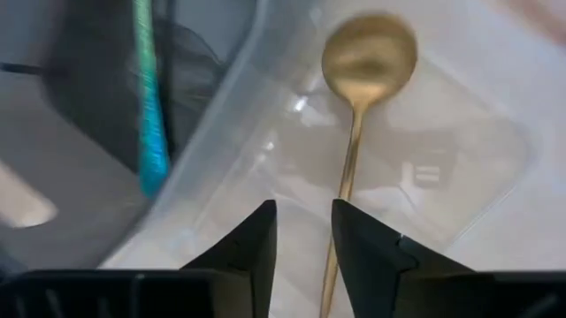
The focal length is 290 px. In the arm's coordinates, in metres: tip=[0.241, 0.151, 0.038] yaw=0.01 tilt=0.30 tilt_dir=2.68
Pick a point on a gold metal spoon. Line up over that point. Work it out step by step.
Gold metal spoon: at (359, 105)
Spot straight below the gripper: (323, 178)
Offset right in the image ≈ 0.015 m
Offset up in the image ≈ 0.039 m
Image right, in the arm's axes = (cos(yaw), sin(yaw)) = (cos(0.01), sin(0.01)) = (1.000, 0.010)
Image up, in the arm's axes = (-sin(yaw), cos(yaw)) = (-0.010, 1.000)
Move = offset right × image right + offset up × image up = 0.015 × (1.000, 0.010) + 0.039 × (-0.010, 1.000) = (0.015, 0.039) m
Goal = tip + move = (0.241, 0.151) + (0.015, 0.039) = (0.256, 0.190) m
Length of the move = √(0.015² + 0.039²) = 0.042 m
Lined up before moving (within 0.02 m)? 0.042 ≥ 0.02, so no
